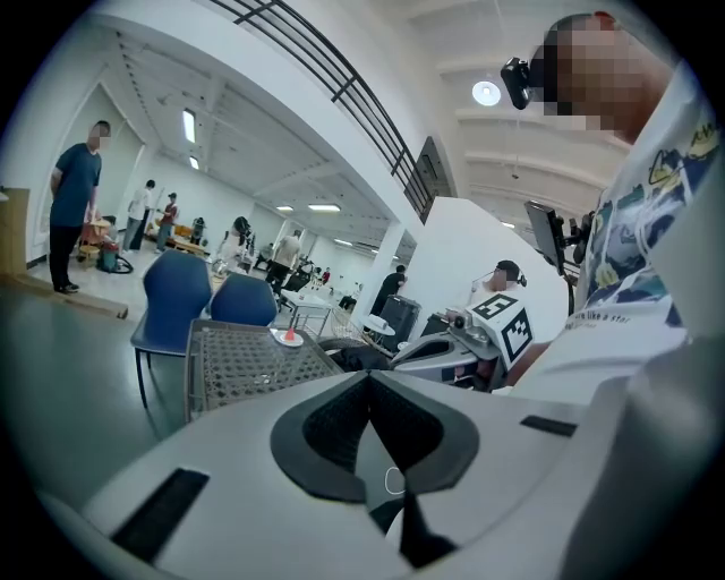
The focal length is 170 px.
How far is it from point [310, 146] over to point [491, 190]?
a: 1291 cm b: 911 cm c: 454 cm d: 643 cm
d
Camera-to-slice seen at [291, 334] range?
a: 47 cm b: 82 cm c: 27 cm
b
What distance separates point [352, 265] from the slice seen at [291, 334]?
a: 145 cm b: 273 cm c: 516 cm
c
